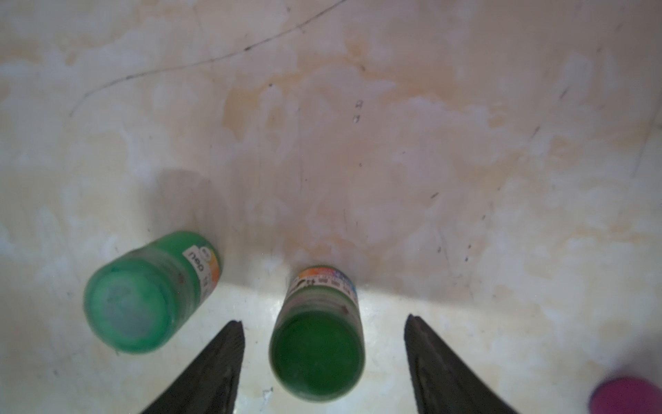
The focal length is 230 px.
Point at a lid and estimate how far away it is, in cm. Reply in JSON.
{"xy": [316, 352], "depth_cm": 7.5}
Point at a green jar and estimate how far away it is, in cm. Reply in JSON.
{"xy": [146, 292], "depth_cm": 7.7}
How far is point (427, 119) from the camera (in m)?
0.096
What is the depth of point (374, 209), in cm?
10.3
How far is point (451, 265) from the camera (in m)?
0.105
